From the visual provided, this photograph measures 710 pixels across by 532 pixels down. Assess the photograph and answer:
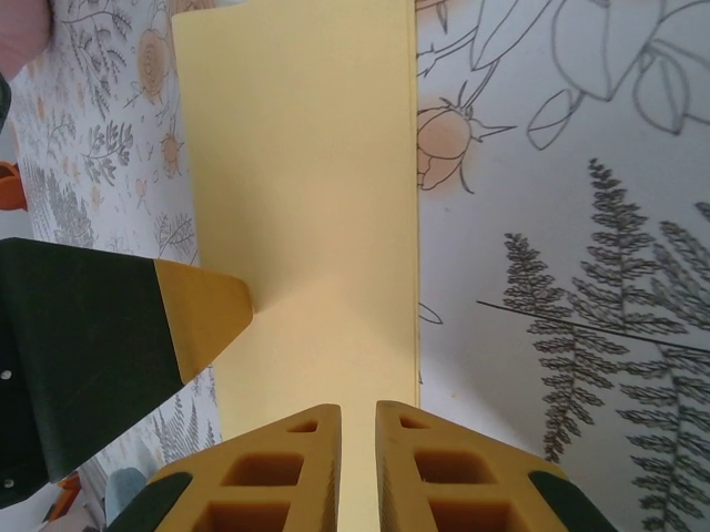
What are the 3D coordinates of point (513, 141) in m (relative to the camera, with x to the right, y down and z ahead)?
(0.029, -0.023, 0.080)

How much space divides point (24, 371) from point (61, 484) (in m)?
0.729

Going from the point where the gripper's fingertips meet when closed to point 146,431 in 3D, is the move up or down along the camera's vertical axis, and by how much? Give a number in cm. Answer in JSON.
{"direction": "down", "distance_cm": 8.7}

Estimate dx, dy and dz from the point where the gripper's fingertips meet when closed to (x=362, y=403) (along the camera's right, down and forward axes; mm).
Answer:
(1, 6, 32)

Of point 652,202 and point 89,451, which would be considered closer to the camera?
point 652,202

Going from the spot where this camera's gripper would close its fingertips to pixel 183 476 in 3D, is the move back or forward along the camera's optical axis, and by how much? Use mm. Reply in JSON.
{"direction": "back", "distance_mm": 30}

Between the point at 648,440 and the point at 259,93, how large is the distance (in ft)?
0.423

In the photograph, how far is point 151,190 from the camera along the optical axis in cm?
21.6

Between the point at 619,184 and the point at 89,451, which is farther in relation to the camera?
the point at 89,451

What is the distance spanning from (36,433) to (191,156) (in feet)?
0.357

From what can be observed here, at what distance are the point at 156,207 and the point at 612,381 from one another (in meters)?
0.205

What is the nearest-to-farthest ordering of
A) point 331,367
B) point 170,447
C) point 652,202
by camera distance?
point 652,202 → point 331,367 → point 170,447

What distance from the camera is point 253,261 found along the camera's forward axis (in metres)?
0.153

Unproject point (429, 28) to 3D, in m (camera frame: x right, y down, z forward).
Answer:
(0.015, -0.048, 0.088)

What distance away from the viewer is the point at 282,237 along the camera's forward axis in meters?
0.138

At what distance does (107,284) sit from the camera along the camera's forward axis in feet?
0.366

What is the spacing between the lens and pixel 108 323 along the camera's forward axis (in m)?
0.111

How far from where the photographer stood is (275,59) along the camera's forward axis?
125 mm

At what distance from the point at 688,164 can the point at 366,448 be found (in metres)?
0.106

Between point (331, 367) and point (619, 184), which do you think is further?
point (331, 367)

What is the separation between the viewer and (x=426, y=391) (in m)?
0.108

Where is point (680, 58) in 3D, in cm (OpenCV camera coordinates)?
(4.5, -2.9, 6.1)

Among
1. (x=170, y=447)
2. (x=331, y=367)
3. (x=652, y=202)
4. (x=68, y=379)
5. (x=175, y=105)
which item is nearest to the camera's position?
(x=652, y=202)

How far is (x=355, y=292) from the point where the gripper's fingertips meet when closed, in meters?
0.037

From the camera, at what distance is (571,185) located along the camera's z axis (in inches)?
2.92

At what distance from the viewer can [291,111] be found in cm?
12.4
